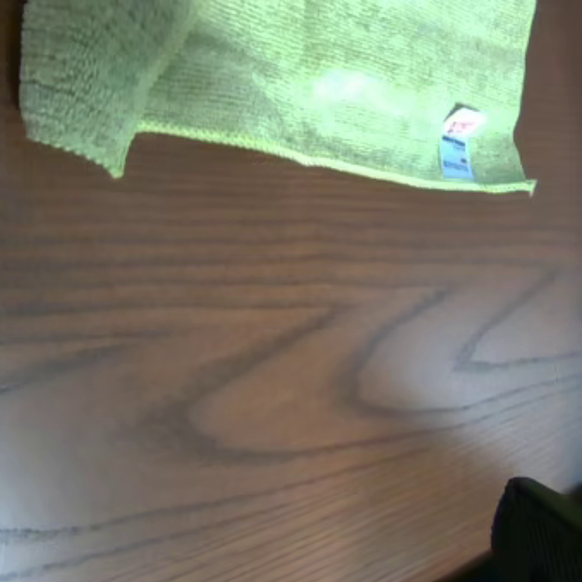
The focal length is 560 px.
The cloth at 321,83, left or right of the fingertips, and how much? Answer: Roughly 3.8 centimetres right for the cloth at 321,83.
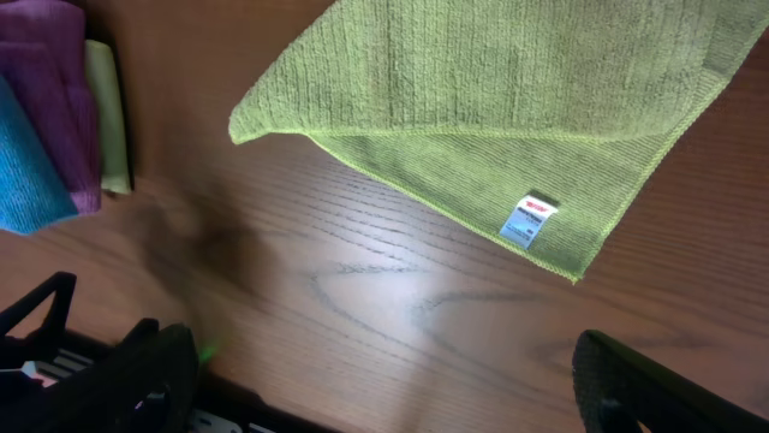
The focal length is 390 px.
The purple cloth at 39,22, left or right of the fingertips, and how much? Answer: Roughly 26.8 centimetres left for the purple cloth at 39,22.
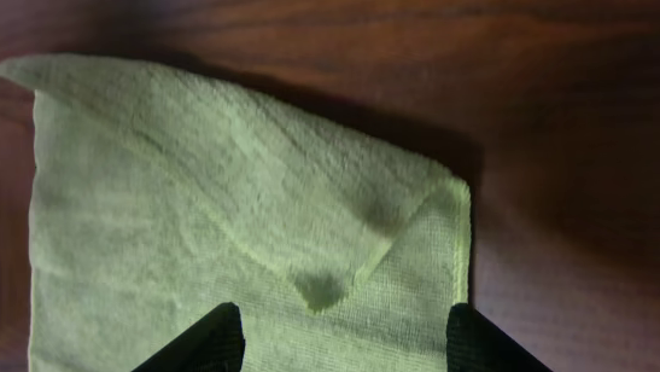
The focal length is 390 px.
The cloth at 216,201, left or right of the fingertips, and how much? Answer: Roughly 5.8 centimetres left for the cloth at 216,201.
